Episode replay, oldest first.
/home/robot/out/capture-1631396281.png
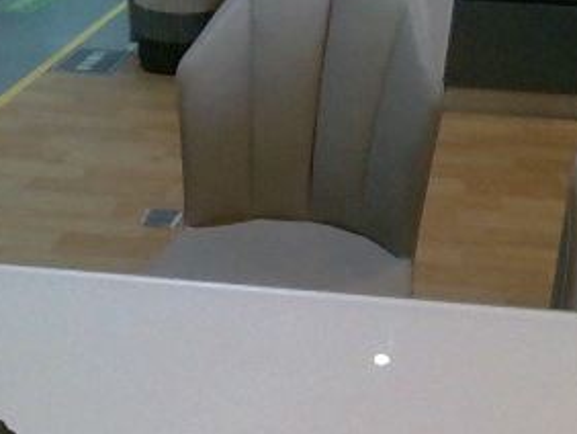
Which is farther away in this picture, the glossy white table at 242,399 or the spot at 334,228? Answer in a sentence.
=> It's the spot at 334,228.
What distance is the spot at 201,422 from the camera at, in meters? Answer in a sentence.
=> The camera is 0.64 m from the spot at 201,422.
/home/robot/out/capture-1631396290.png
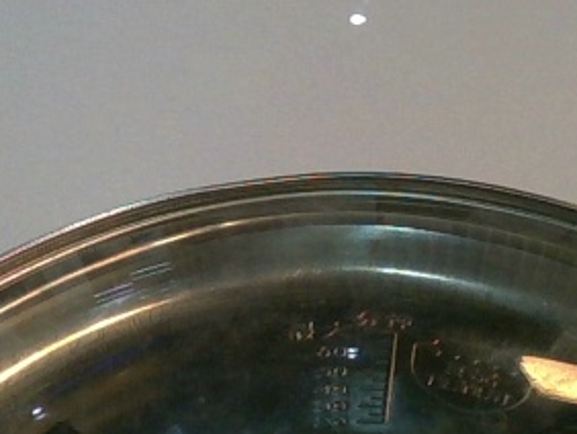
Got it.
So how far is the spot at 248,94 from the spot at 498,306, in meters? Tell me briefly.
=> Roughly 0.28 m.
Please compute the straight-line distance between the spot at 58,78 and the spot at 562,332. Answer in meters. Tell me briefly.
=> Looks like 0.34 m.
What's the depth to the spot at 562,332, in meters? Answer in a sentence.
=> That's 0.16 m.
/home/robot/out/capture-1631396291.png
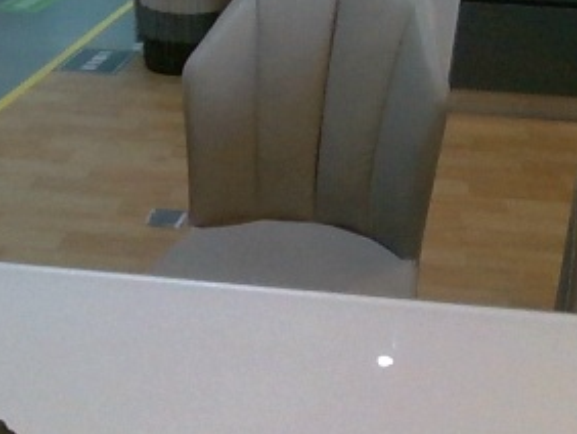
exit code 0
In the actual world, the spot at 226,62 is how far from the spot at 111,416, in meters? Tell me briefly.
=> Just about 0.96 m.
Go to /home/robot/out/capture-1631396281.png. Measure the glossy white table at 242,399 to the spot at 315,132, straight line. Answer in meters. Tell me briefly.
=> About 0.96 m apart.
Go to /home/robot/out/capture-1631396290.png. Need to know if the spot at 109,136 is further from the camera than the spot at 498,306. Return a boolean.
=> True
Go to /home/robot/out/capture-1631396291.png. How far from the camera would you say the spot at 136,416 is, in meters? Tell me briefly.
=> Looks like 0.65 m.
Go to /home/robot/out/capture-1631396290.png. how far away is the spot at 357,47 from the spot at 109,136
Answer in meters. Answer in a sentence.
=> That's roughly 0.14 m.
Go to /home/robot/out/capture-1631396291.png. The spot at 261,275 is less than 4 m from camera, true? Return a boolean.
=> True
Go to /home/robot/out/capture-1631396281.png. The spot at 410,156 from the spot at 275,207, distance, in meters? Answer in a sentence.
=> The distance is about 0.32 m.
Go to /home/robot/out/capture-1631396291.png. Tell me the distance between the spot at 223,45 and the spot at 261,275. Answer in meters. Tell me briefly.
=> About 0.42 m, straight-line.
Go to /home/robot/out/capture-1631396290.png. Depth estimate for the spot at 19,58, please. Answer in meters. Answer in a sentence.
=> The depth is 0.45 m.
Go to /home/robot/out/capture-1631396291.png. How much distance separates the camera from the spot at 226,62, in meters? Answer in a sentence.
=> It's about 1.50 m away.
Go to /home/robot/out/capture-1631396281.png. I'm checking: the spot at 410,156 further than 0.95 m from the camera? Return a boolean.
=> True
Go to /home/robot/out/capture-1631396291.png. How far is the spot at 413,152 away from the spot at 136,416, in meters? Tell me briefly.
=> Straight line: 0.89 m.
